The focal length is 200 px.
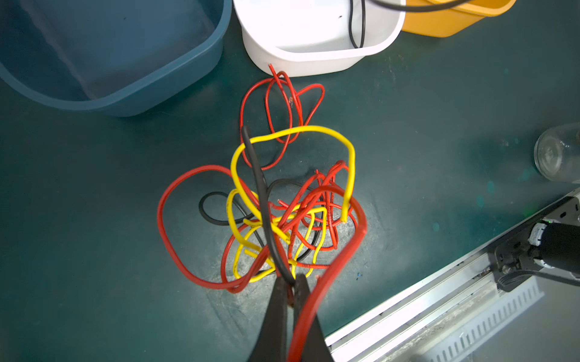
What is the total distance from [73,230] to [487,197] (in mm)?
515

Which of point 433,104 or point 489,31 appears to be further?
point 489,31

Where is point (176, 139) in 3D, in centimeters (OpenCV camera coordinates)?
(-11.8, -4.1, 20.8)

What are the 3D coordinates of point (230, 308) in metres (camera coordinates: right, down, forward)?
(-0.066, 0.130, 0.227)

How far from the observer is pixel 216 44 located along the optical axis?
16.2 cm

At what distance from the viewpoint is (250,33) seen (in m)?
0.159

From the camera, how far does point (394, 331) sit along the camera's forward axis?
0.280m

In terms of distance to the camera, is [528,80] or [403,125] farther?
[528,80]

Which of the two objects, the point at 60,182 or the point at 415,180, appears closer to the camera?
the point at 60,182

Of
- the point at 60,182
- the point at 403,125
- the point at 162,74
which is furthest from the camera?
the point at 403,125

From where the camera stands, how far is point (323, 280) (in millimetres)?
77

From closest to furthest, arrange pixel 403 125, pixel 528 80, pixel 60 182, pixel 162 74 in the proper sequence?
pixel 162 74 < pixel 60 182 < pixel 403 125 < pixel 528 80

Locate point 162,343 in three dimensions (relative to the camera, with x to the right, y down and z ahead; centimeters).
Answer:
(-13.1, 15.6, 21.2)

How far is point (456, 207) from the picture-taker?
11.75 inches

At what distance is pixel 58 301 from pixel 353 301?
1.008ft

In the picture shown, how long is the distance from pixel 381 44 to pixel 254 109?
0.454 feet

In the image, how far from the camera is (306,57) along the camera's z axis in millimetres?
172

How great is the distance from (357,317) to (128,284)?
263 mm

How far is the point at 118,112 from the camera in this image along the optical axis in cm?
17.1

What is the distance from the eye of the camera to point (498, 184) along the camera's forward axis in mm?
316

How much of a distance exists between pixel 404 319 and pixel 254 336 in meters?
0.200

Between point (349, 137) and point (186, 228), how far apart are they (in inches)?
8.31

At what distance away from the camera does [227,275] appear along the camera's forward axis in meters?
0.225
